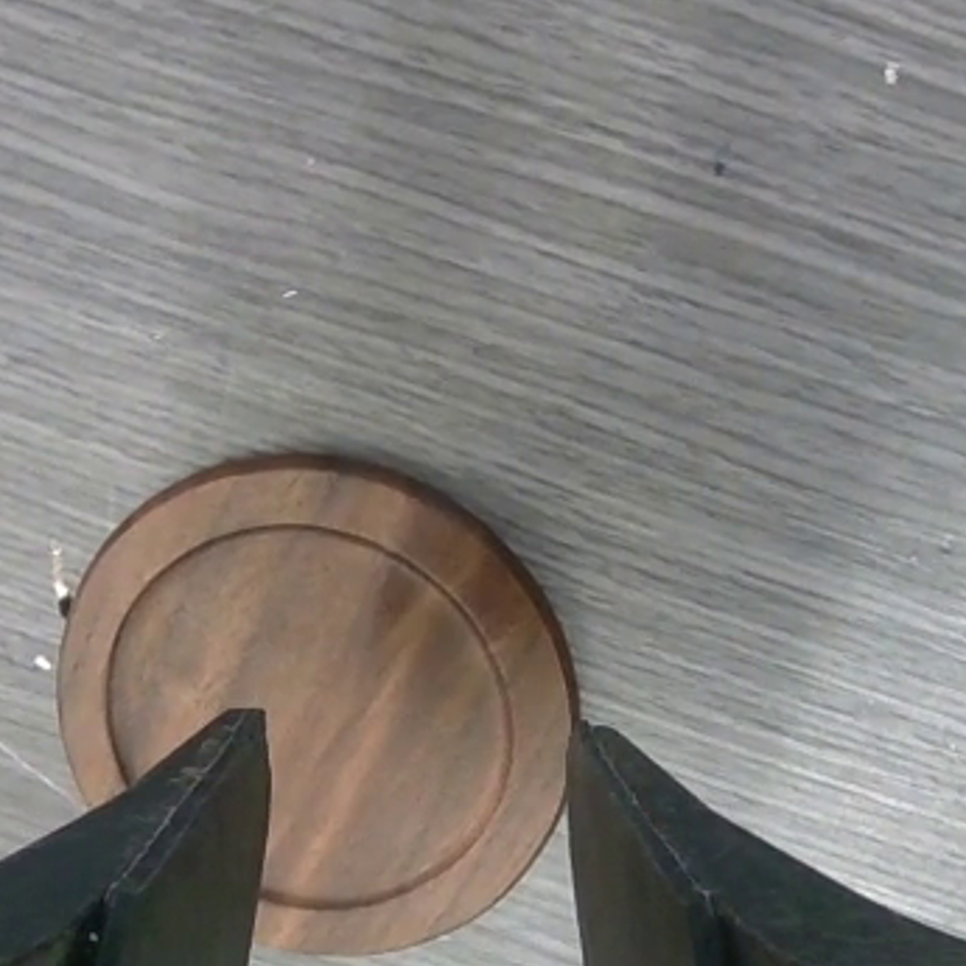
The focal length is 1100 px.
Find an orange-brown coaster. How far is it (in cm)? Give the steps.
Position in the image: (320, 592)
Opposite edges: (120, 530), (530, 860)
Size in pixels = √((530 − 120)² + (860 − 530)²) = 526 px
True size ≈ 8.7 cm
Distance from the camera = focal length × true size ÷ size in pixels = 1100 × 8.7 ÷ 526 = 18.2 cm
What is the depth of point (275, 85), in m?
0.161
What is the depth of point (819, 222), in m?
0.156
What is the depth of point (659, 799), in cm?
11.2
